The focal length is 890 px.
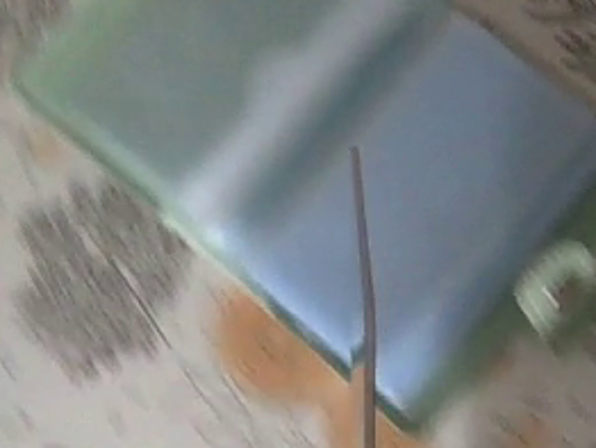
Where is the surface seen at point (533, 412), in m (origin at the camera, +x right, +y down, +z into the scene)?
(0.066, 0.053, 0.246)

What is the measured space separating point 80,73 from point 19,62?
3.7 cm

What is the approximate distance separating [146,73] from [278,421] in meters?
0.108

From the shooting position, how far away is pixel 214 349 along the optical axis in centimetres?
26.7

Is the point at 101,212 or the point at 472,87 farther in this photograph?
the point at 101,212

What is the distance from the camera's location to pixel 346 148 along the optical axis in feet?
0.831

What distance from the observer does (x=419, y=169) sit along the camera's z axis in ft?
0.813

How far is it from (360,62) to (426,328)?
7.8cm

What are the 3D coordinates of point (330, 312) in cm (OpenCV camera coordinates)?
(1.0, 2.5, 25.0)

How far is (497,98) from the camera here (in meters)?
0.245

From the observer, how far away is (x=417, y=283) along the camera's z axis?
24.5cm

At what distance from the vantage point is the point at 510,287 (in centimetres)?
24.2

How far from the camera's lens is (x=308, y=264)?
0.253 m

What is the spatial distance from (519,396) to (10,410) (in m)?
0.154

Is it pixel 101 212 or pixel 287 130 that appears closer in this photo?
pixel 287 130

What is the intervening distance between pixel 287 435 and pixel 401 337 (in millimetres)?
46

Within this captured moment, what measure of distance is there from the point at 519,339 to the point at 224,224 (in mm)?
91

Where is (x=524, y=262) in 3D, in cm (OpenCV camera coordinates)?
(6.2, 1.1, 24.2)

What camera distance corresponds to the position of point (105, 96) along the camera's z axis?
26.4 cm

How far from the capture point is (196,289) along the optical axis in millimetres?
271
